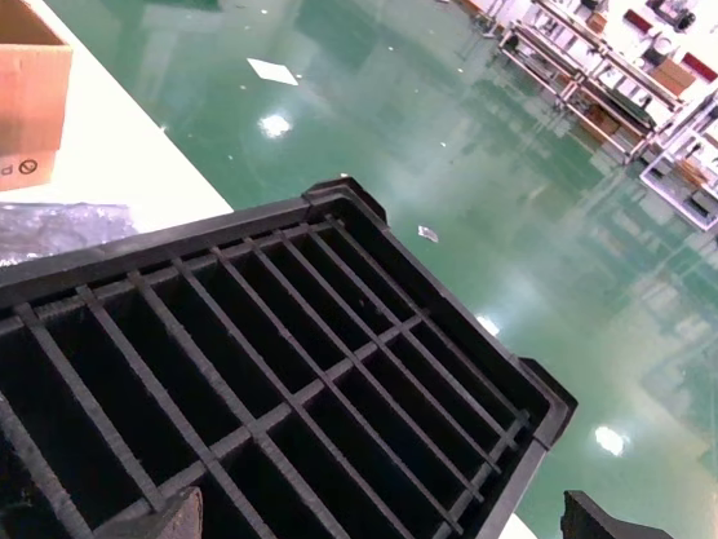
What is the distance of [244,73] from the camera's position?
8.646 ft

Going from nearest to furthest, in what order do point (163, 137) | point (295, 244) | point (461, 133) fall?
point (295, 244)
point (163, 137)
point (461, 133)

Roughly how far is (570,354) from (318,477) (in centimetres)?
233.8

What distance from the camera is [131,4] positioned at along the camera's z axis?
2525 millimetres

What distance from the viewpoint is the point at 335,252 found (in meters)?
0.545

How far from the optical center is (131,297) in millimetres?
372

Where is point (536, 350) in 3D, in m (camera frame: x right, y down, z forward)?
(0.803, 0.369, 2.289)

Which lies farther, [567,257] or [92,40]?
[567,257]

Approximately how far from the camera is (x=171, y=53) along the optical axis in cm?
239.7

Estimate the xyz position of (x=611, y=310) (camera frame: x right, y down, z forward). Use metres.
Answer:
(1.508, 0.248, 3.027)

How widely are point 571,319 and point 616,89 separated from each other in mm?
4194

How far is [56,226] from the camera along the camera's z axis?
478 mm

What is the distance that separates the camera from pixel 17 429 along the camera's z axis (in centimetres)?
26.8

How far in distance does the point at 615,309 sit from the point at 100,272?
3.230 metres

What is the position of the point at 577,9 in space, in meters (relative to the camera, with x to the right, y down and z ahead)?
(2.460, -2.919, 5.766)

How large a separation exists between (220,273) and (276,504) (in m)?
0.195

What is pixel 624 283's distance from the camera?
3.438 meters

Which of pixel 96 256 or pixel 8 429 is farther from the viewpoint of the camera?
pixel 96 256

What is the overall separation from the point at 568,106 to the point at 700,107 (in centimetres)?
132.3

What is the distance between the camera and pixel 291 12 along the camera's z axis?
3.692m

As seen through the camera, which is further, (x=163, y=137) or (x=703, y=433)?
(x=703, y=433)

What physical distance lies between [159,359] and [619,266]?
383.4cm

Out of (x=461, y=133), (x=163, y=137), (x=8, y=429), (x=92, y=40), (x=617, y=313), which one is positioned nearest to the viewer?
(x=8, y=429)
